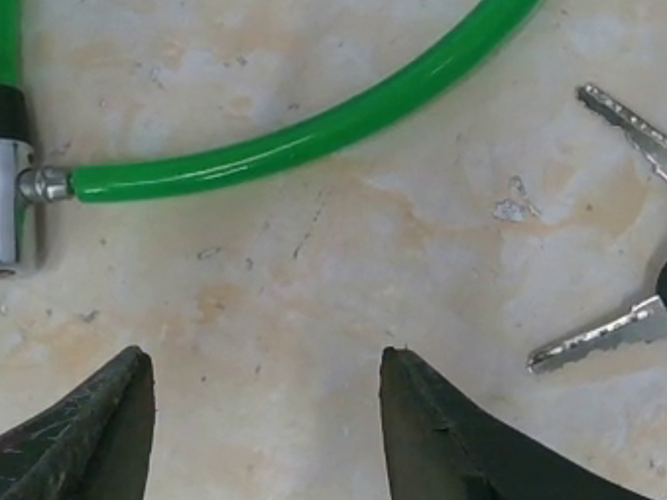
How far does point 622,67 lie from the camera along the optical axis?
20.7cm

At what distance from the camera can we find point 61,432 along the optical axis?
0.10 metres

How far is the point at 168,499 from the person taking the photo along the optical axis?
8.73 inches

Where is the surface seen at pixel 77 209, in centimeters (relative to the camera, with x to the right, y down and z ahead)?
(-8.0, -1.3, 23.7)

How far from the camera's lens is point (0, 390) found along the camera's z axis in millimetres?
237

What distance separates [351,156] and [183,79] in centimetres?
5.8

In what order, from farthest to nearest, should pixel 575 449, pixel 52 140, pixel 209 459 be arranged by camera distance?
pixel 52 140 > pixel 209 459 > pixel 575 449

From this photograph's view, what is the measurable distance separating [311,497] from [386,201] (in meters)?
0.09

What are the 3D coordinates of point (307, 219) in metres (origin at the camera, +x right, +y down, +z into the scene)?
(-0.007, -0.009, 0.221)

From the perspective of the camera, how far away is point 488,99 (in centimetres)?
21.3

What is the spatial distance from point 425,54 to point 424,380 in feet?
0.37

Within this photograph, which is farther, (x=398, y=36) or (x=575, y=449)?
(x=398, y=36)

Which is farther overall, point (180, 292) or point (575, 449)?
point (180, 292)

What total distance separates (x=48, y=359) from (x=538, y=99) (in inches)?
6.42

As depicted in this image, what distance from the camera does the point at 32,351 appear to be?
0.24m

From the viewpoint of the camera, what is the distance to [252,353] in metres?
0.22

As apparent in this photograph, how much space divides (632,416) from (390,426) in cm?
8.9

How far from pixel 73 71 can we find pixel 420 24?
0.11m

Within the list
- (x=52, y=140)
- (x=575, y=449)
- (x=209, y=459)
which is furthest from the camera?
(x=52, y=140)

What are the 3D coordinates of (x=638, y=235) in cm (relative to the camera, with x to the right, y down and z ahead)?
(7.8, -0.4, 20.2)

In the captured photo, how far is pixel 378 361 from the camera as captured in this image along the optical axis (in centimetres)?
21.3

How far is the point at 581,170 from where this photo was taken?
0.21 m
